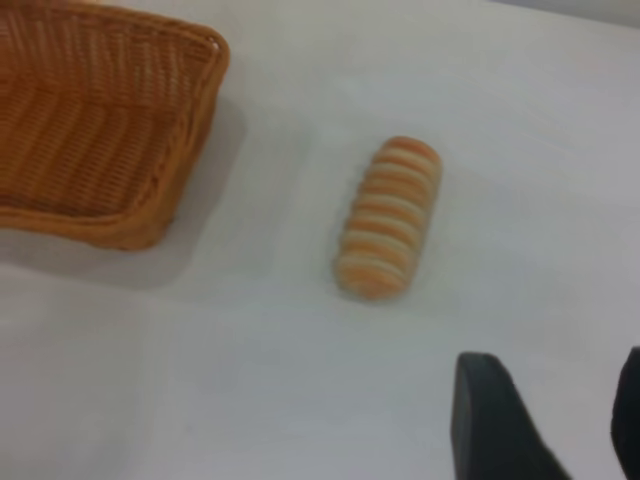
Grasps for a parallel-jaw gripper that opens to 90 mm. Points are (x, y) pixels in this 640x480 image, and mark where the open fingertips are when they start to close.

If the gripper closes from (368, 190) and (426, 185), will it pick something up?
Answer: No

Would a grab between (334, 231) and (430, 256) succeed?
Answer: Yes

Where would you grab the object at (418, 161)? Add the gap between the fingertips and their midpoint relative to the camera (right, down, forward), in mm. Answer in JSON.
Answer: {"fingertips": [[339, 208], [439, 235]], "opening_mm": 85, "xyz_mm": [61, -19, 500]}

